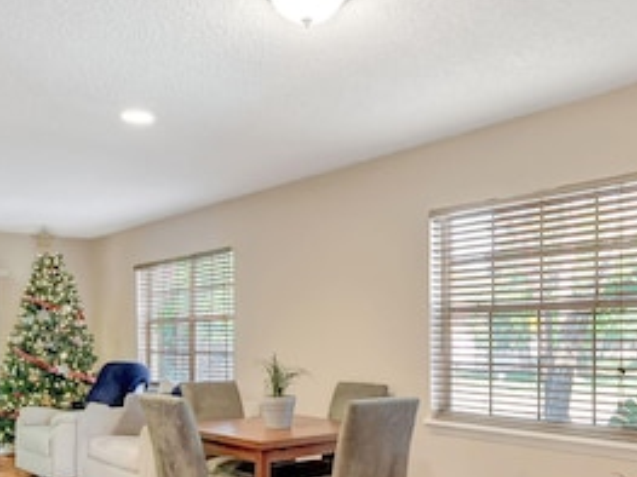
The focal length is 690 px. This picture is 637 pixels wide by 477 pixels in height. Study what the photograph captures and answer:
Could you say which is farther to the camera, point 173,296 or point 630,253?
point 173,296

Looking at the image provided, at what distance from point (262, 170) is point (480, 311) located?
1.94 meters

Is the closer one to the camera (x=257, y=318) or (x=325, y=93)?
(x=325, y=93)

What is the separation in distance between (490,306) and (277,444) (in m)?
1.47

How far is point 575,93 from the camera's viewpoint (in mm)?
3531

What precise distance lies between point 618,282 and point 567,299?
0.94 ft

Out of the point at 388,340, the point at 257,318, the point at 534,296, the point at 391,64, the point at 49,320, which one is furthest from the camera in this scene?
the point at 49,320

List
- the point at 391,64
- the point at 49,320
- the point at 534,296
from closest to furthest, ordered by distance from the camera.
the point at 391,64 → the point at 534,296 → the point at 49,320

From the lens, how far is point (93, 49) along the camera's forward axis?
9.95 feet

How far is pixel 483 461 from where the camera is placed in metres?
3.83

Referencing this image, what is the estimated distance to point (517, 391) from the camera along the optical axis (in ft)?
12.5

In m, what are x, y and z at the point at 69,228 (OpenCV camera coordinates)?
(-2.76, -0.07, 7.87)

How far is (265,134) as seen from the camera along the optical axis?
166 inches

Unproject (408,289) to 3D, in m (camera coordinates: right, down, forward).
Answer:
(0.58, 0.34, 4.39)

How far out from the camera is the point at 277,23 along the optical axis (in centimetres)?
279

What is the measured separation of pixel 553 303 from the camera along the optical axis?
12.0 ft

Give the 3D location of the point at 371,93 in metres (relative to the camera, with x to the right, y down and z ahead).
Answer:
(0.27, -0.70, 3.53)

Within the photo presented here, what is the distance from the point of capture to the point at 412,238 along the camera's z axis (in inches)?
174

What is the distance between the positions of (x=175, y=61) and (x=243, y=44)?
360 mm

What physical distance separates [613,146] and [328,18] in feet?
5.62

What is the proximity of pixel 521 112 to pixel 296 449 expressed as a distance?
2.18 meters

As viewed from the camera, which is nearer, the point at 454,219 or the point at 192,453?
the point at 192,453

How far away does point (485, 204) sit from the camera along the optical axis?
4029mm
